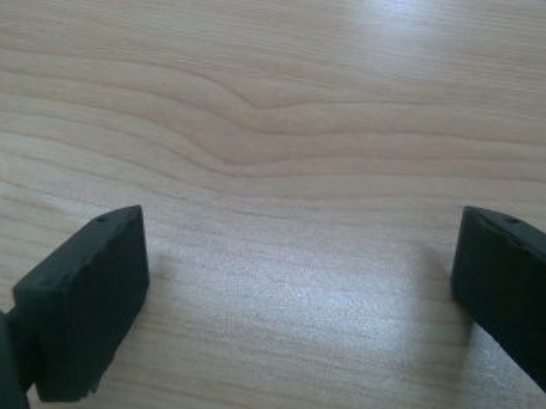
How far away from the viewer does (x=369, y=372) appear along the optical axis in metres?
0.091

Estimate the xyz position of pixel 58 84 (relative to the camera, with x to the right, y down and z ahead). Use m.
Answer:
(-0.079, -0.045, 0.135)

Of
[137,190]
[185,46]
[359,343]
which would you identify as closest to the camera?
[359,343]

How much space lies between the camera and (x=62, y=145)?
0.122 metres

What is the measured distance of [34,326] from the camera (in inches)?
2.27

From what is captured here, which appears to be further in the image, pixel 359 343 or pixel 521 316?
pixel 359 343

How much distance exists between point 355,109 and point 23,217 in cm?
11.3

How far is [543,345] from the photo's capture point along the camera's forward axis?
6.6 centimetres

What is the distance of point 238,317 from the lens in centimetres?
9.7

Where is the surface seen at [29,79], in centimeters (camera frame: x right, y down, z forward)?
(-9.1, -4.7, 13.6)

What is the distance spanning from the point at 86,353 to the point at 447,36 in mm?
163

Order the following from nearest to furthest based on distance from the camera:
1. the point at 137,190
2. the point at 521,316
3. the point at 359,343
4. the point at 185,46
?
the point at 521,316 < the point at 359,343 < the point at 137,190 < the point at 185,46

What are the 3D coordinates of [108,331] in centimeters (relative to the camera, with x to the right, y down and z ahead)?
(-3.2, 2.5, 7.1)

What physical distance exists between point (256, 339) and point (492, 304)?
0.054 m

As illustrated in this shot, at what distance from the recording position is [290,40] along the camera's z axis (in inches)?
5.78

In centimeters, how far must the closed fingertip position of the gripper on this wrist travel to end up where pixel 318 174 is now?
2.0

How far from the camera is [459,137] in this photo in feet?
0.411

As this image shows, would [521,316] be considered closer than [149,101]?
Yes

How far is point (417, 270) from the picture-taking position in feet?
0.341

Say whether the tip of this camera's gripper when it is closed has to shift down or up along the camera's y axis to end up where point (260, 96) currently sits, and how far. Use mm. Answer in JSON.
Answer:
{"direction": "up", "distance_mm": 47}

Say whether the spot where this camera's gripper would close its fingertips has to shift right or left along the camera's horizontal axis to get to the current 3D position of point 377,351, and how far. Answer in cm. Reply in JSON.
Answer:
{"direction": "right", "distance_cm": 1.9}

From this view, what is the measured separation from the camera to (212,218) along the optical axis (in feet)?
0.362

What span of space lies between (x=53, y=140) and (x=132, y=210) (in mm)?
62

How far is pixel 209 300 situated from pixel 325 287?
3.2 cm

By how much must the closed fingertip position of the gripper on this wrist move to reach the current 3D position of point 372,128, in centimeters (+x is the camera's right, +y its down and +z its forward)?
(2.7, -3.4, 1.4)

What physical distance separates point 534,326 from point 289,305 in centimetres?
5.4

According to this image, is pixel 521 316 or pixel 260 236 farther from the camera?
pixel 260 236
